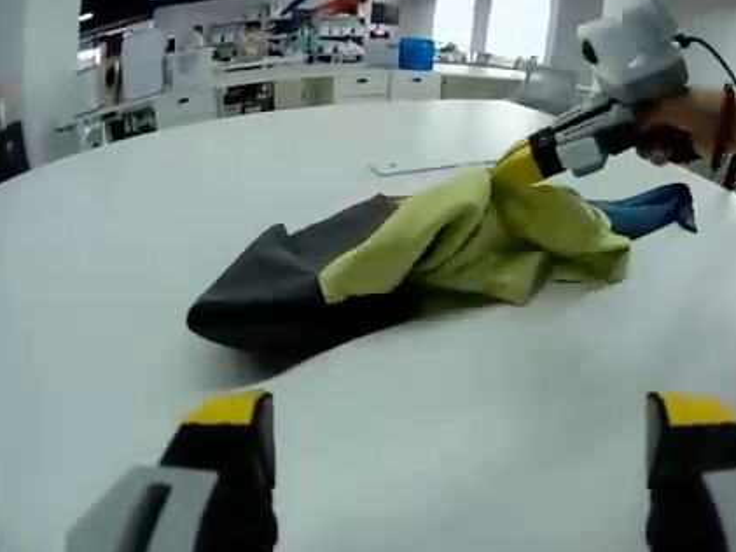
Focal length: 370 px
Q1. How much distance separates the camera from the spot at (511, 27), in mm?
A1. 4763

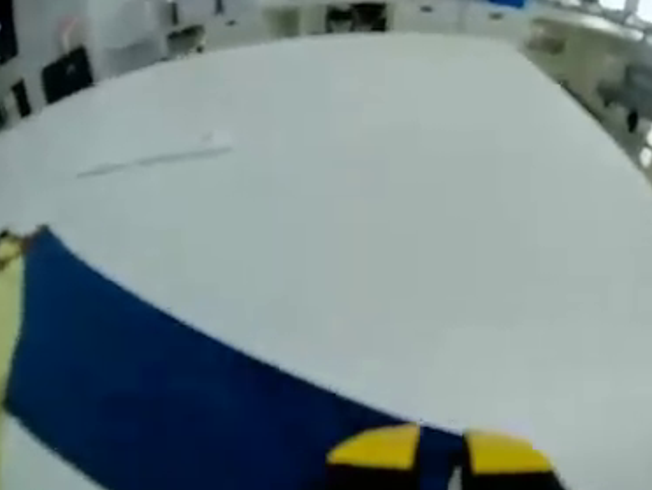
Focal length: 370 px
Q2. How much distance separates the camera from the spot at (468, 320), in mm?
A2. 191

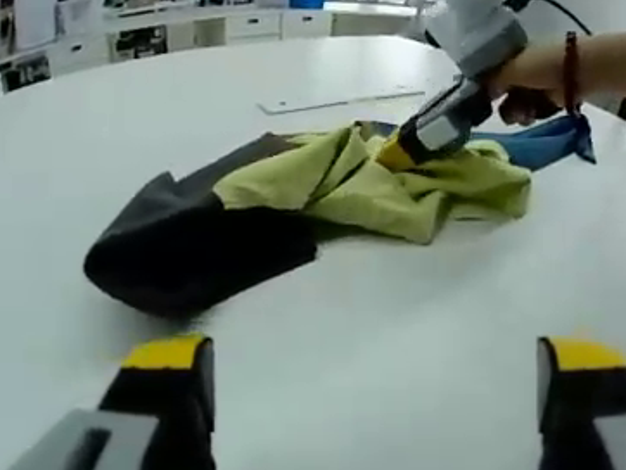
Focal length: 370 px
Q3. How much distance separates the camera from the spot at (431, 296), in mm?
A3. 229

